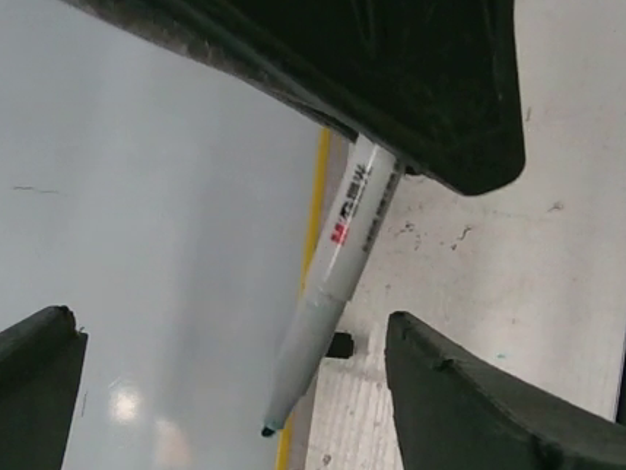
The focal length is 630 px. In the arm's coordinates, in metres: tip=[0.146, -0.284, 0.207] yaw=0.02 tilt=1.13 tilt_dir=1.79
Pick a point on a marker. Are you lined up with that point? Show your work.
Marker: pixel (371, 170)
Going straight down, the gripper lands at: (390, 356)
Offset right in the picture ≈ 0.040 m (measured in the arm's xy plane; from this camera angle, the point appears left of the landing spot)
Offset up in the picture ≈ 0.024 m
Picture right, in the arm's axes = (cos(yaw), sin(yaw)) = (cos(0.02), sin(0.02)) = (1.000, 0.020)
Picture up, in the arm's axes = (-sin(yaw), cos(yaw)) = (-0.020, 1.000)
Move = offset right * picture right + offset up * picture up = 0.040 * (1.000, 0.020) + 0.024 * (-0.020, 1.000) = (0.040, 0.025) m
Target = tip + move = (0.146, -0.284) + (0.040, 0.025) = (0.186, -0.259) m
Length of the move = sqrt(0.040^2 + 0.025^2) = 0.047 m
Lined up (within 0.02 m)? 0.047 >= 0.02, so no
